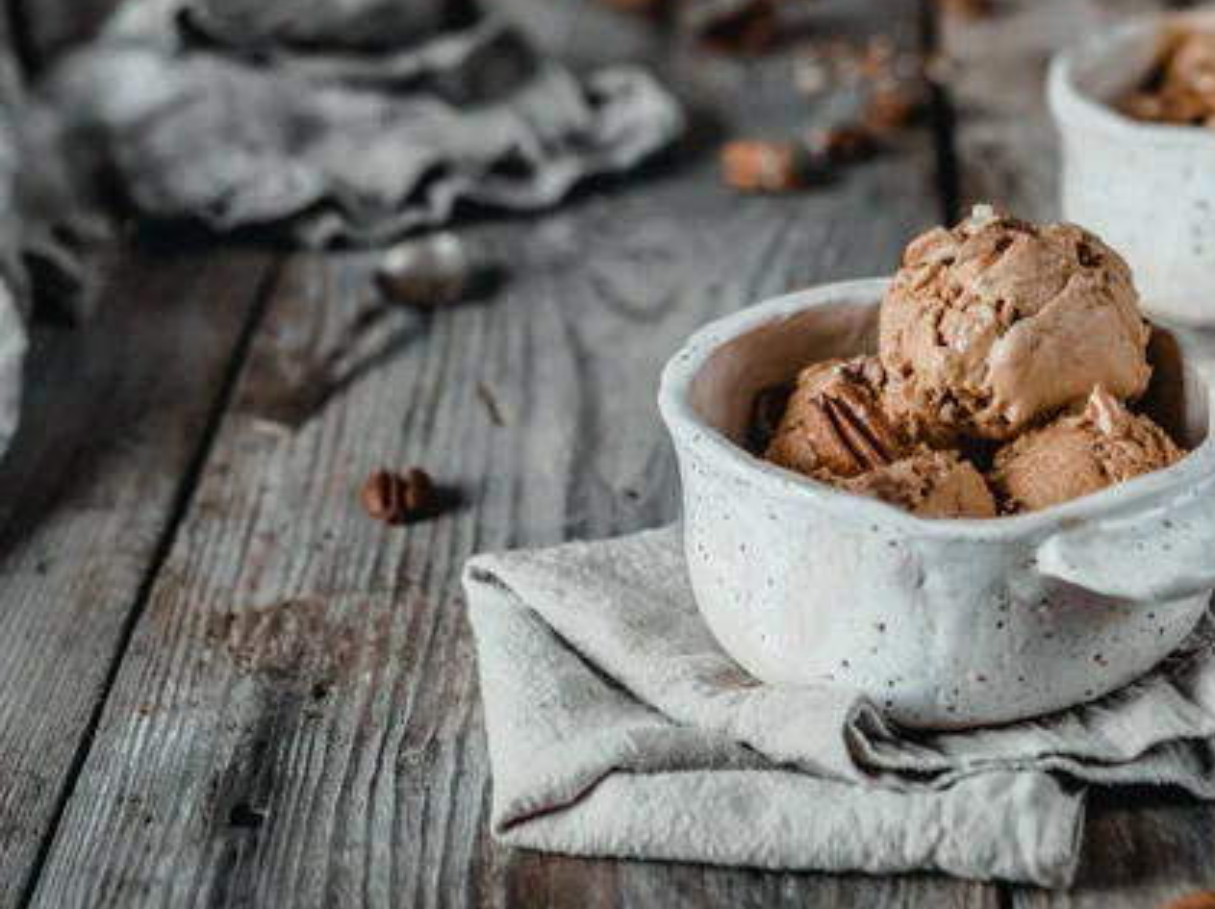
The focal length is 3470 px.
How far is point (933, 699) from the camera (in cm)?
71.9
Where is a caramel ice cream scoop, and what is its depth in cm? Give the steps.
Pixel: (1008, 327)
Edge pixels: (878, 353), (1135, 301)
Apparent span = sqrt((1135 - 878)**2 + (353 - 301)**2) = 262 px
Actual span ~ 5.7 cm
Depth = focal length * actual span / apparent span = 3470 * 5.7 / 262 = 75.5 cm
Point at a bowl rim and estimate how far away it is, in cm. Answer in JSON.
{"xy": [873, 509], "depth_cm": 70.1}
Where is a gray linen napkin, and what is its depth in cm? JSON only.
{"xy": [838, 760], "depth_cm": 70.7}
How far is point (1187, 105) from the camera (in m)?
0.960
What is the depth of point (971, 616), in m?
0.708
